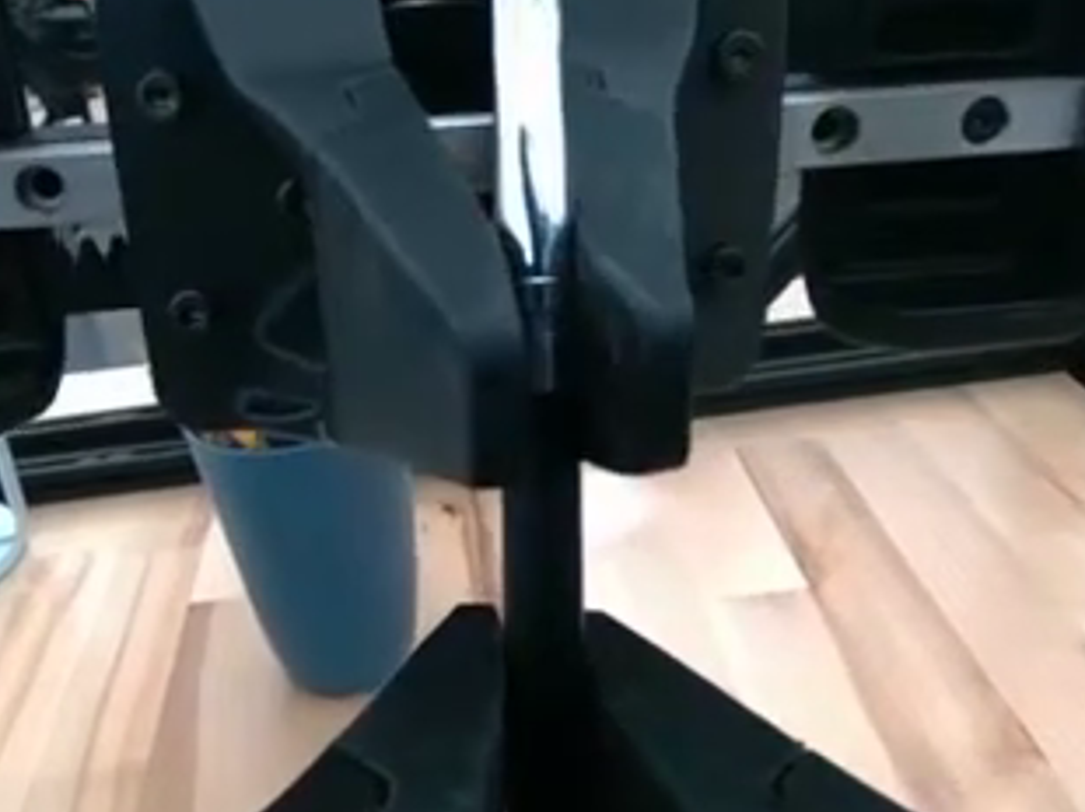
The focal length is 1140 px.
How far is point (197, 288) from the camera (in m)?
0.13
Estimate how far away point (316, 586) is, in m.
0.43
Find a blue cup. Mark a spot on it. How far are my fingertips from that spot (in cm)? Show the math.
Where the fingertips would meet: pixel (537, 670), depth ≈ 11.0 cm
Blue cup: pixel (309, 498), depth ≈ 40.2 cm
Ahead = object depth − fingertip depth = 40.2 − 11.0 = 29.2 cm
Right of the fingertips ≈ -5.4 cm
Down from the fingertips ≈ -1.0 cm
Straight-line distance = √(ahead² + right² + down²) = √(29.2² + (-5.4)² + (-1.0)²) = 29.7 cm
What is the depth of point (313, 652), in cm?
44.7
